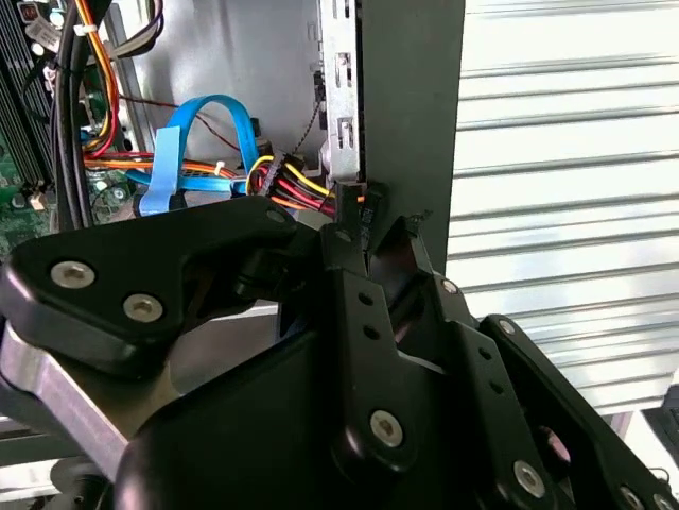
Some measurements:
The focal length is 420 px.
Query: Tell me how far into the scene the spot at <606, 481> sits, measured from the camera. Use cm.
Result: 7.6 centimetres
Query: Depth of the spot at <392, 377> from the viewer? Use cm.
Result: 7.4 centimetres
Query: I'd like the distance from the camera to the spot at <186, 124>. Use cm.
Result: 13.8 centimetres
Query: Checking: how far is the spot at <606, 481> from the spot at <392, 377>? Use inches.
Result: 1.7 inches
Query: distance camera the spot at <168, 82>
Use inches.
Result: 11.7 inches
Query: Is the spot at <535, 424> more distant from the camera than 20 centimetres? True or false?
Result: false
